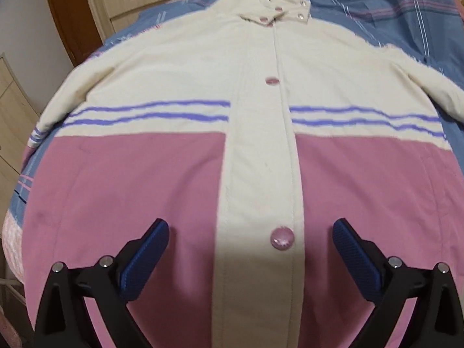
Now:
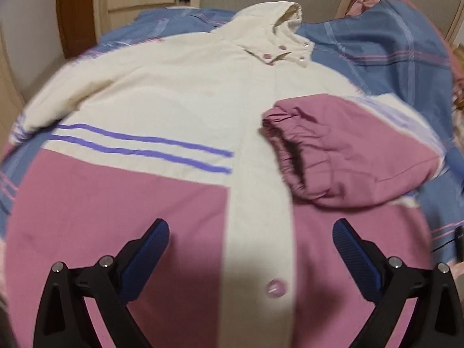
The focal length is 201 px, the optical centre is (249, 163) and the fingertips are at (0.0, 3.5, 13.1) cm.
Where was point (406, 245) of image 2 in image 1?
[439, 194]
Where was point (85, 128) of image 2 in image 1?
[91, 110]
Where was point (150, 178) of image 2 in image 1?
[147, 137]
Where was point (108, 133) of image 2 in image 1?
[112, 109]
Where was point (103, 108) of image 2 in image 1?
[107, 91]
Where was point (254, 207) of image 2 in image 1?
[253, 148]
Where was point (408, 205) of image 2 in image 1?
[437, 146]
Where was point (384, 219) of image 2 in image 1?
[411, 161]
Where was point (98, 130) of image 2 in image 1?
[102, 109]
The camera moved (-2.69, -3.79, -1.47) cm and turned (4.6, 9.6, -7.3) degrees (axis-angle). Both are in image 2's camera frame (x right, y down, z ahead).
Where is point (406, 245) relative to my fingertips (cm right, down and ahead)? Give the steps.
Match in image 1: (439, 194)
Lens distortion: too large to triangulate
Depth by eye ~ 18.0 cm
Right of the camera ~ 19.8 cm
Down from the camera ~ 10.3 cm
Offset = (right, down, depth) - fingertips = (19.8, 10.3, 18.0) - (0.0, 3.5, 13.1) = (19.8, 6.8, 4.9) cm
Would the fingertips close on that exact spot? no
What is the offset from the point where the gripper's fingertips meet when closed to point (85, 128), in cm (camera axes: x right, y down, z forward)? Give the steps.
Match in image 1: (91, 110)
Lens distortion: too large to triangulate
Depth by eye ~ 17.3 cm
Right of the camera ~ -19.1 cm
Down from the camera ~ -4.1 cm
Offset = (right, down, depth) - fingertips = (-19.1, -4.1, 17.3) - (0.0, 3.5, 13.1) = (-19.1, -7.6, 4.2) cm
Would the fingertips close on that exact spot? no
